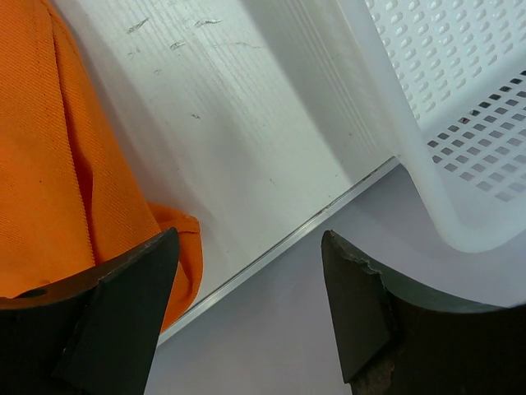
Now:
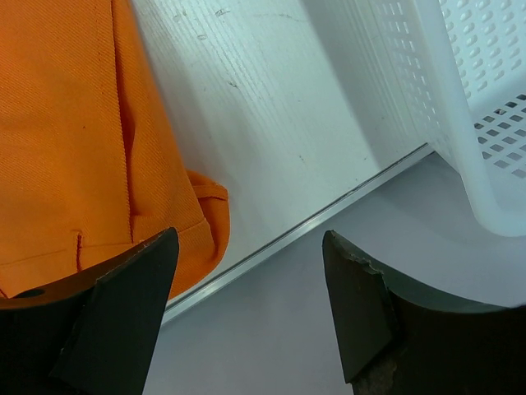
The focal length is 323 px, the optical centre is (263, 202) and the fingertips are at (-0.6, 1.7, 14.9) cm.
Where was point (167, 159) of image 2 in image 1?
[129, 207]
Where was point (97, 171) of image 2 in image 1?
[58, 224]
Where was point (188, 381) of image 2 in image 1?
out of view
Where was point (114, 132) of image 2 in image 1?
[71, 186]
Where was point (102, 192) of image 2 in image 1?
[65, 245]
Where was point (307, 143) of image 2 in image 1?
[277, 166]
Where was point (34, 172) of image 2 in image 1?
out of view
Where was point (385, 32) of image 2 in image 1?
[341, 53]
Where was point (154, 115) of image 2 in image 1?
[111, 165]
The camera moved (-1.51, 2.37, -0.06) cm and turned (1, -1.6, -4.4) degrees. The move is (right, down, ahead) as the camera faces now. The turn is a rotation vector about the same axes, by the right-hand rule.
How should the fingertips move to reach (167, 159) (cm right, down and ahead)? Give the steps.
In image 1: (129, 207)
Lens distortion: small
Corrected for the turn = (129, 207) rotated by (-1, 1.6, 4.4) degrees = (139, 203)
Parallax in y = 203 - 159 = 44 px
Pixels from centre = 203 - 202 = 1 px
Depth = (focal length × move down - pixels from centre × move ahead) / parallax = (323 × 2.37 - 1 × (-0.06)) / 44 = (765.51 - (-0.06)) / 44 = 765.57 / 44 = 17.4 cm
Right of the camera = (x - centre x) × depth / focal length = (167 - 263) × 17.4 / 323 = -5.2 cm
Down from the camera = (y - centre y) × depth / focal length = (159 - 202) × 17.4 / 323 = -2.3 cm
From the fingertips = (right, down, depth) - fingertips = (-5.2, -2.3, 17.4) - (-0.6, 1.7, 14.9) = (-4.6, -4.0, 2.5) cm
Would the fingertips close on that exact spot? no
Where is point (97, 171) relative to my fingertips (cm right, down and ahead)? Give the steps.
In image 1: (58, 224)
Lens distortion: small
Corrected for the turn = (58, 224) rotated by (-1, 1.6, 4.4) degrees = (69, 214)
Parallax in y = 214 - 171 = 43 px
Pixels from centre = 214 - 202 = 12 px
Depth = (focal length × move down - pixels from centre × move ahead) / parallax = (323 × 2.37 - 12 × (-0.06)) / 43 = (765.51 - (-0.72)) / 43 = 766.23 / 43 = 17.8 cm
Right of the camera = (x - centre x) × depth / focal length = (97 - 263) × 17.8 / 323 = -9.1 cm
Down from the camera = (y - centre y) × depth / focal length = (171 - 202) × 17.8 / 323 = -1.7 cm
From the fingertips = (right, down, depth) - fingertips = (-9.1, -1.7, 17.8) - (-0.6, 1.7, 14.9) = (-8.5, -3.4, 2.9) cm
Would the fingertips close on that exact spot? no
